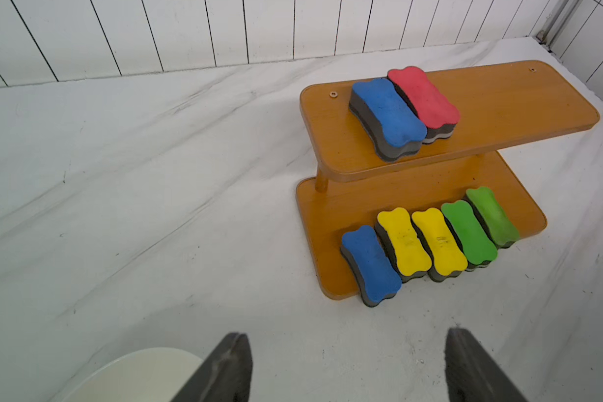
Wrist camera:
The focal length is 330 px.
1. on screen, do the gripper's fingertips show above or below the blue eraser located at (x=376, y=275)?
below
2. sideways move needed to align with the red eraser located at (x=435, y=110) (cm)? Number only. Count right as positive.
7.9
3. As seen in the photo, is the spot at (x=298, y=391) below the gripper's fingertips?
yes
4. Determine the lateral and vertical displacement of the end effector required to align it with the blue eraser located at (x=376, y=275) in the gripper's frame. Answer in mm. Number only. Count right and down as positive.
[36, 148]
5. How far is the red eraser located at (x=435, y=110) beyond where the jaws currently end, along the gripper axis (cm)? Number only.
19.3
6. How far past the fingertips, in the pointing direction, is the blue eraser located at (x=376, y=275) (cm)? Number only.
16.9
